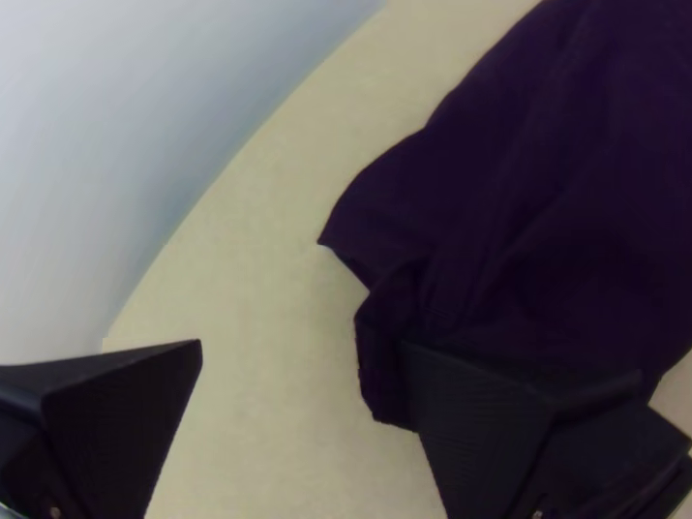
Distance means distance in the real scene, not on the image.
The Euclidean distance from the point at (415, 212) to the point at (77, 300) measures 48.4 cm.
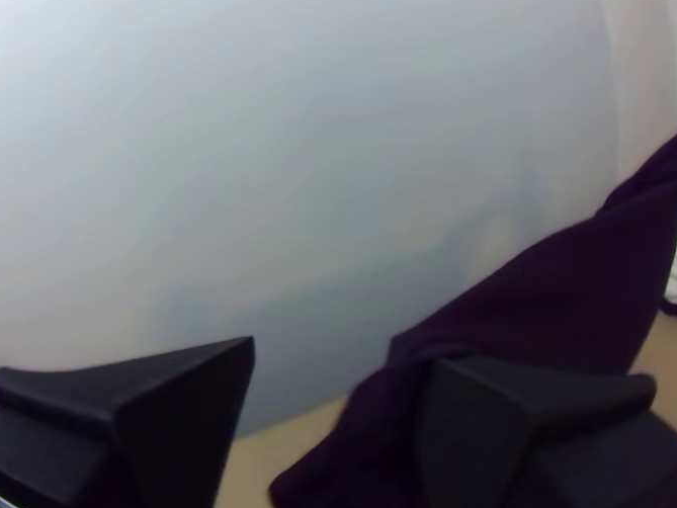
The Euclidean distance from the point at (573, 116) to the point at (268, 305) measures 87.0 cm.
